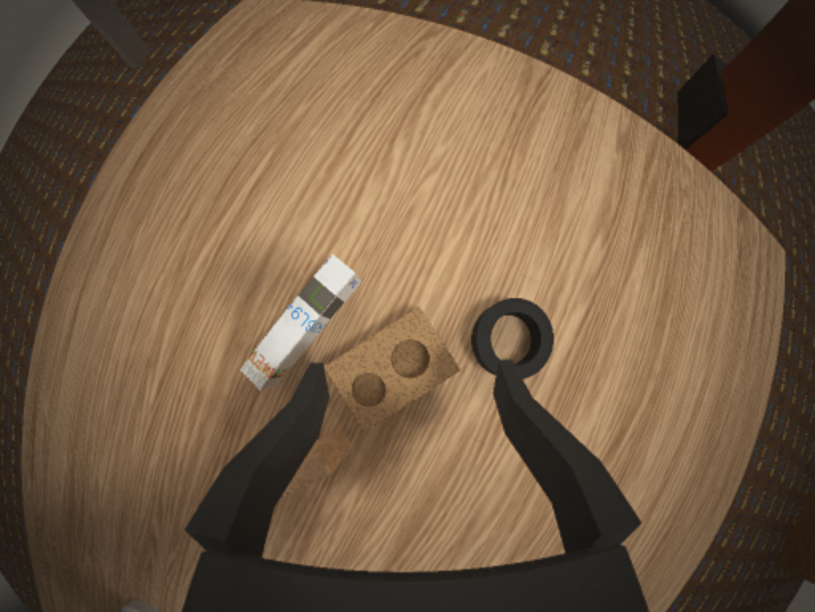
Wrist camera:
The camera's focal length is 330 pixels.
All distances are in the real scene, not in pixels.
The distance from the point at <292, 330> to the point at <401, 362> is 68 mm.
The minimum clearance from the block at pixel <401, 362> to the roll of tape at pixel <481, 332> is 14 mm.
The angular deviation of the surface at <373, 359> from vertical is 90°.
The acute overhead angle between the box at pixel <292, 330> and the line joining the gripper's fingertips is 50°.
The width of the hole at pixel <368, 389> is 20 mm.
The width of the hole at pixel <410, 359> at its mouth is 22 mm.
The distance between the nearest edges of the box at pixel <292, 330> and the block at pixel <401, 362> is 19 mm.
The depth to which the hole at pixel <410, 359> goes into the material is 11 mm.
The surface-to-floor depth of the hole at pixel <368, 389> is 10 mm.
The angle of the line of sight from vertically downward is 8°.
